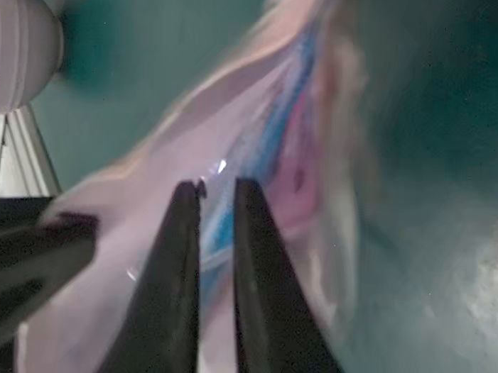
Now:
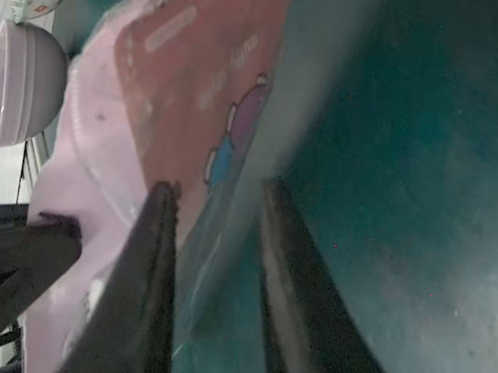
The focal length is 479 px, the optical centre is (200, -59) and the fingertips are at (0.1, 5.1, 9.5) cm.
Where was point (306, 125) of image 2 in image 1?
[395, 100]
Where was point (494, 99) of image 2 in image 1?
out of view
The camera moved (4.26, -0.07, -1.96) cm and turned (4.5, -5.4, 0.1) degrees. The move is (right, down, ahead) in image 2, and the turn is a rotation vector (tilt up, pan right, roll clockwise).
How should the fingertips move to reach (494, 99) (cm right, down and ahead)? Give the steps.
In image 1: out of view, so can't triangulate
Depth by eye ≈ 12.2 cm
Right of the camera ≈ 7.5 cm
Down from the camera ≈ 3.8 cm
From the fingertips = (right, down, depth) − fingertips = (7.5, 3.8, 12.2) − (0.1, 5.1, 9.5) = (7.4, -1.3, 2.7) cm
Between the fingers? no
